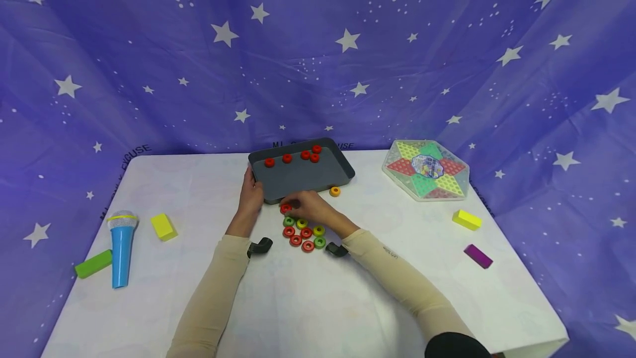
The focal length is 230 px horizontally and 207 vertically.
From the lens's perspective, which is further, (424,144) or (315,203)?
(424,144)

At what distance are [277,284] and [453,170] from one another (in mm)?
636

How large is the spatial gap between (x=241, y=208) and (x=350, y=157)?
1.305 ft

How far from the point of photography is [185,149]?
66.8 centimetres

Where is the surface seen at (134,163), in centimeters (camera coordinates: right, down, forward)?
(-50.7, -4.8, 63.1)

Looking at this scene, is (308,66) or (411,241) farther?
(411,241)

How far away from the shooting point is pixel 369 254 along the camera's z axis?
17.20 inches

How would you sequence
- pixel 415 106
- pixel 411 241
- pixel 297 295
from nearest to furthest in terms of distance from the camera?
pixel 297 295
pixel 411 241
pixel 415 106

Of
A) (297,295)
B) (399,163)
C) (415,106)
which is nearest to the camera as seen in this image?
(297,295)

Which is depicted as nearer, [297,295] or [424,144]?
[297,295]

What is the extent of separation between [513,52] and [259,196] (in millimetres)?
684

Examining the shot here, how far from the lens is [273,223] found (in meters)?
0.557

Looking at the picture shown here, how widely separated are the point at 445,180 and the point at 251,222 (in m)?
0.574

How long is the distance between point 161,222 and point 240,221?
0.188 metres

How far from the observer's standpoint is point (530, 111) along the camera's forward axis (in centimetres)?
56.1

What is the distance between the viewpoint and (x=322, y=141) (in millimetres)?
716

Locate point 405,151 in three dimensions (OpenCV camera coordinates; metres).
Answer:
(0.292, -0.102, 0.753)

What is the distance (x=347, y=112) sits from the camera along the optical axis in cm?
62.1

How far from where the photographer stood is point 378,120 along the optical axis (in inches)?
26.51

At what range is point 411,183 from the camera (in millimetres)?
678

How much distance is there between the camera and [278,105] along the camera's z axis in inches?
22.97

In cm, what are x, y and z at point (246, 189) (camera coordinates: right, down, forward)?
(-16.4, 2.6, 53.1)

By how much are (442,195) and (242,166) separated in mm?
592
